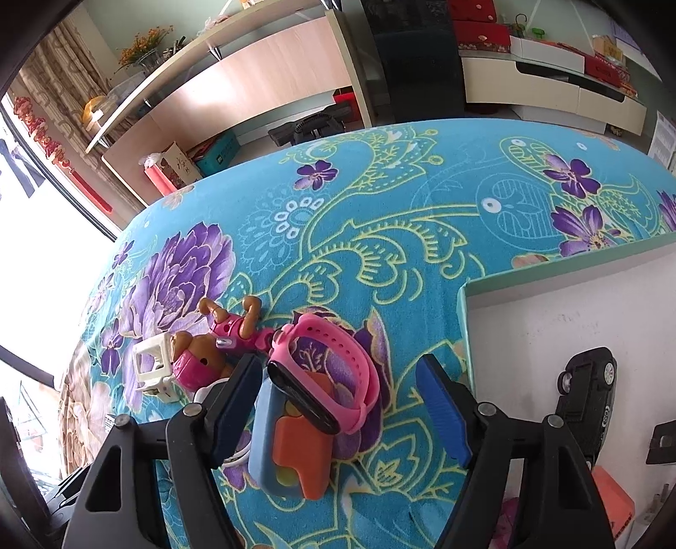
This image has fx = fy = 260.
<question>Could you tell me how far apart the surface at column 298, row 454 and the dog toy at column 211, row 351 really are? Use inches. A rough figure will do.</question>
<answer>3</answer>
<question>If you measured straight from the surface at column 412, row 179 to the surface at column 168, row 152 with a ruler, what would you get? Use inches. A rough figure will do.</question>
<answer>53</answer>
<question>From this vantage point, how far off is the dog toy at column 211, row 351? Use inches. A rough figure will do.</question>
<answer>6</answer>
<question>Along the viewing direction, how far away is the surface at column 462, row 246? Use inches. A rough figure will do.</question>
<answer>6</answer>
